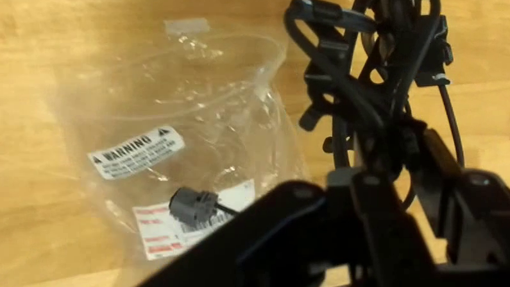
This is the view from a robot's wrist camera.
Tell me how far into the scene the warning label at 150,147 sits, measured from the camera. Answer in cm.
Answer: 35.0
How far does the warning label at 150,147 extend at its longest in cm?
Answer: 6.8
